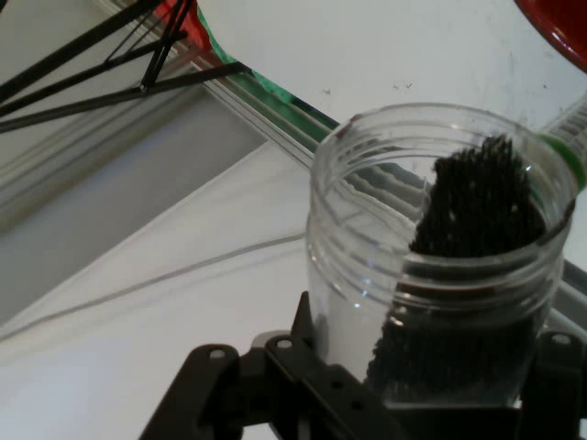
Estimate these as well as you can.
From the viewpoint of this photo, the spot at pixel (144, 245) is 87.1 centimetres away.
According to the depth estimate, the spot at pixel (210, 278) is 78.7 centimetres from the camera.
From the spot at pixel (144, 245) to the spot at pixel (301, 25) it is 47.1 centimetres.
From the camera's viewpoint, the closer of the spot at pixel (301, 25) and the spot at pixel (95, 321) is the spot at pixel (301, 25).
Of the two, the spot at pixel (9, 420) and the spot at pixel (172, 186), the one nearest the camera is the spot at pixel (9, 420).
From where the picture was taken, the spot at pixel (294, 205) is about 82.8 centimetres away.
